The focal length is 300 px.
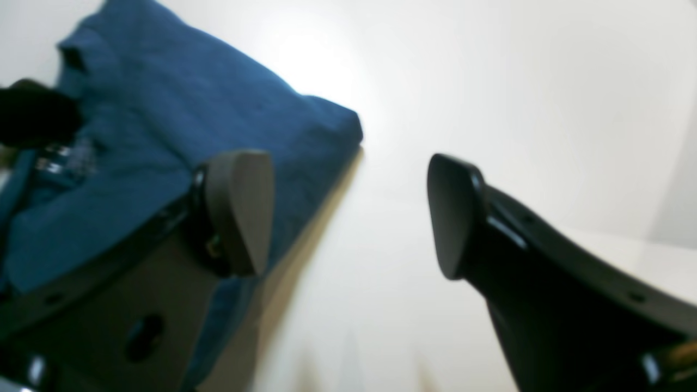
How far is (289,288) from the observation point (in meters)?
0.21

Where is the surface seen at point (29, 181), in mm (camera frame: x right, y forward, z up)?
(-211, 193, 10)

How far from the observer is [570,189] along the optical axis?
0.806ft

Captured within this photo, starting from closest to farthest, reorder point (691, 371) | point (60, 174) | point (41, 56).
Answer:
point (691, 371), point (60, 174), point (41, 56)

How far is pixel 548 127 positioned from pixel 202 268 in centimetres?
28.9

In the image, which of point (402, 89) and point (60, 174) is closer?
point (60, 174)

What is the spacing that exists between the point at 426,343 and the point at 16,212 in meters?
0.29

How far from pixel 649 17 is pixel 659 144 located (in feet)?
0.49

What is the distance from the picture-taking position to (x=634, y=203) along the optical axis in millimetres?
247

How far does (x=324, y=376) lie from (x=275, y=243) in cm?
9.7

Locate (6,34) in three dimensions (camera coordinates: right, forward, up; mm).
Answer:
(-290, 244, 137)

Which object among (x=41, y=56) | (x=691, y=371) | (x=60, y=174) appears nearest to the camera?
(x=691, y=371)

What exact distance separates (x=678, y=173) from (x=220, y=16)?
0.43 m

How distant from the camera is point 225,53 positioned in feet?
0.69

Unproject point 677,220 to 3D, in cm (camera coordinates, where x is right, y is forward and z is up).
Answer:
(27.6, 24.6, -2.0)

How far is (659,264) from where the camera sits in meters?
0.23

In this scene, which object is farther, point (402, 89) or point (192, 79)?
point (402, 89)

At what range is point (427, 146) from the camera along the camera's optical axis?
24.7 cm

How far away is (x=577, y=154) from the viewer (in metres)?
0.26

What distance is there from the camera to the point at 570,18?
29.4 cm

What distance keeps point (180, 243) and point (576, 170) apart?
29.5 centimetres

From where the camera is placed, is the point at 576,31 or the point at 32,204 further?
the point at 576,31

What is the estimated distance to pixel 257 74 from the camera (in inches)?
8.21
